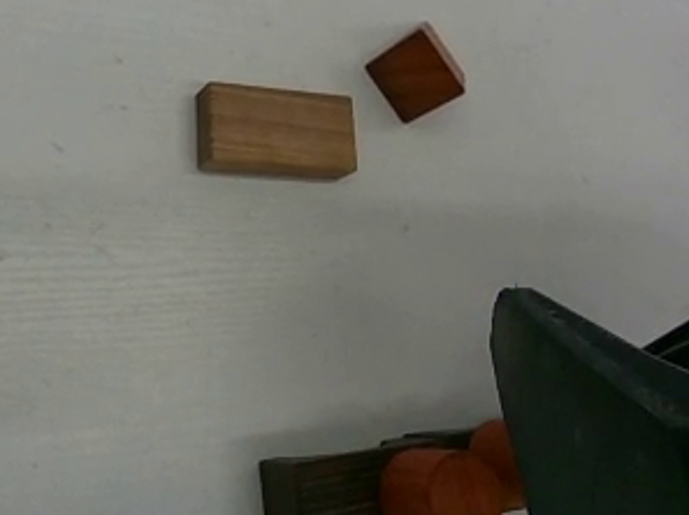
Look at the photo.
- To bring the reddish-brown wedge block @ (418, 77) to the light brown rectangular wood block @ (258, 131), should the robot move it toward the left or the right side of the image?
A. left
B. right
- A
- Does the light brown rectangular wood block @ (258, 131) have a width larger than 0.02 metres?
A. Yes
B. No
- A
